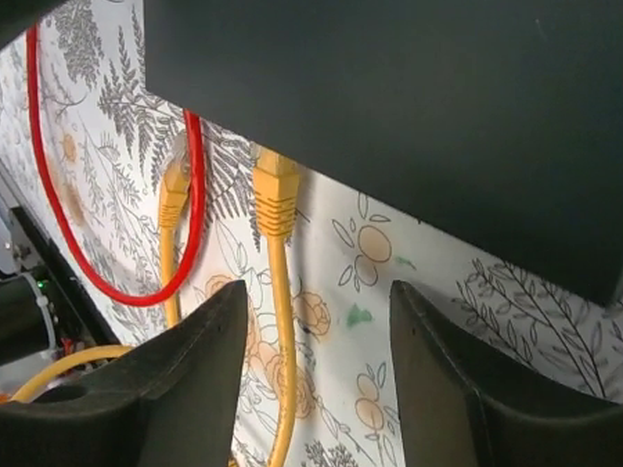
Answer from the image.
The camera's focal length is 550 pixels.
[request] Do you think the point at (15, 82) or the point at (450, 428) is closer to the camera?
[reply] The point at (450, 428)
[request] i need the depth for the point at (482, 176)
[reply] 100mm
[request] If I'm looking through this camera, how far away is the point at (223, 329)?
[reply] 112mm
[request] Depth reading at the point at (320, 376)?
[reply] 197mm
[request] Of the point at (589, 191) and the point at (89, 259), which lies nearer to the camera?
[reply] The point at (589, 191)
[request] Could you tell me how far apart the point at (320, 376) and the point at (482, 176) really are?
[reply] 119mm
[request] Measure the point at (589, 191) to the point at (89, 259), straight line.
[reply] 331mm
